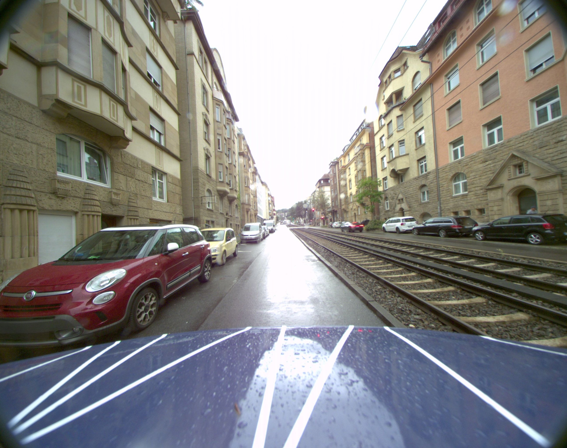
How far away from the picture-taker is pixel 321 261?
27.0ft

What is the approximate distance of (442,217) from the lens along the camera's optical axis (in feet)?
66.6

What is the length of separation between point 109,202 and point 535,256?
16610 millimetres

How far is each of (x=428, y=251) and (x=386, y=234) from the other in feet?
38.1

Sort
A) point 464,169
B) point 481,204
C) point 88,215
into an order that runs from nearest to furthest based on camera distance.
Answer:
1. point 88,215
2. point 481,204
3. point 464,169

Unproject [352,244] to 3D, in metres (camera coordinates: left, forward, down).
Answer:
(-4.71, 13.77, 1.22)

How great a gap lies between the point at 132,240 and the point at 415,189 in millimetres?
28167

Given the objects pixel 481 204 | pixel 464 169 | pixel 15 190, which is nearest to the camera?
pixel 15 190

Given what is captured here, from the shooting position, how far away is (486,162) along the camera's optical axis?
15665 mm

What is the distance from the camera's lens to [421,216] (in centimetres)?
2363

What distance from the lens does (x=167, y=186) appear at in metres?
11.8

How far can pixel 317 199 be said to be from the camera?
59.5 metres

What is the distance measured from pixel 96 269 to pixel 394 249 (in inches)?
491

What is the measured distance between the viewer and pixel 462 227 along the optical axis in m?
13.4

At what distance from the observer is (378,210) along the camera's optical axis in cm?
3666

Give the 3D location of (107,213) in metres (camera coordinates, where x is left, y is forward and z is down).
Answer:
(6.88, 7.74, -0.50)

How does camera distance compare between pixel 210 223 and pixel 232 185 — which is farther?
pixel 232 185

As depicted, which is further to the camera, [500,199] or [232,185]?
[232,185]

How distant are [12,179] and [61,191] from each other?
3.48 feet

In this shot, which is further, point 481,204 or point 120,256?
point 481,204

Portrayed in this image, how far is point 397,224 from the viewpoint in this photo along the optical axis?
65.4ft

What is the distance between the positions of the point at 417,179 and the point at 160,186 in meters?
26.3

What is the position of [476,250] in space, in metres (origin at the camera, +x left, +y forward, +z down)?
(-8.87, 9.22, 1.13)
